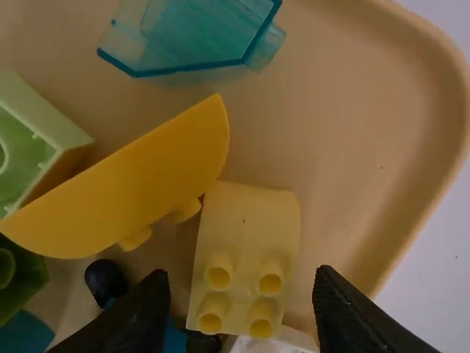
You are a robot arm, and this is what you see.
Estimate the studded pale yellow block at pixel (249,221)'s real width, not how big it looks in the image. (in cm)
My estimate is 3.3 cm.
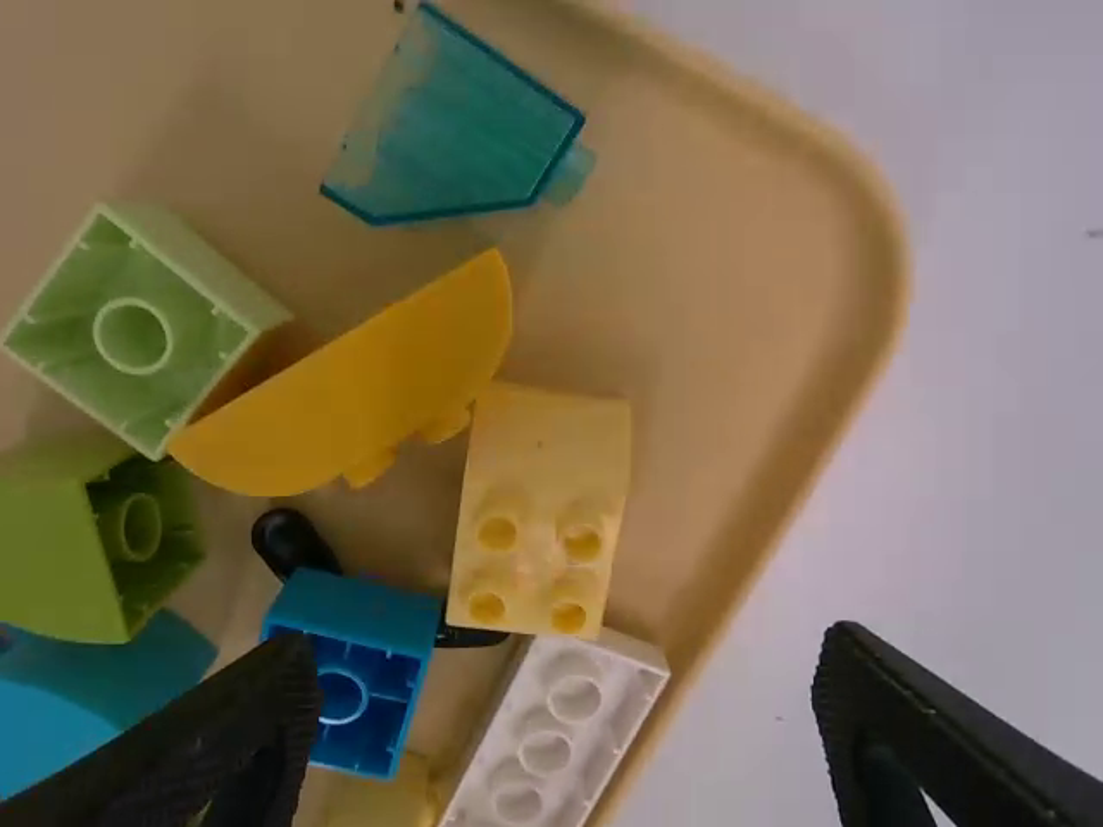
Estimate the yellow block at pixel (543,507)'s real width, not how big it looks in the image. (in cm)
My estimate is 3.2 cm.
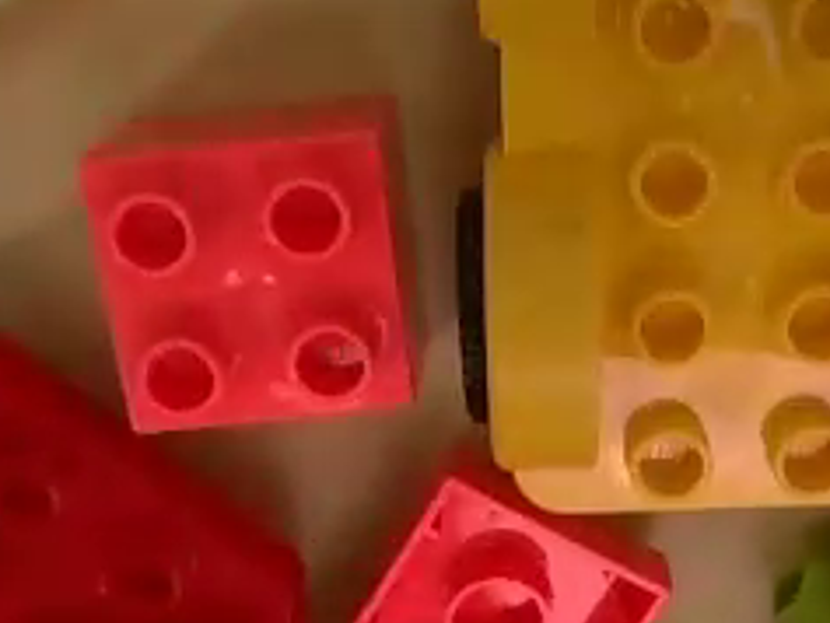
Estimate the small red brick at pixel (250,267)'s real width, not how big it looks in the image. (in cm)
My estimate is 3.4 cm.
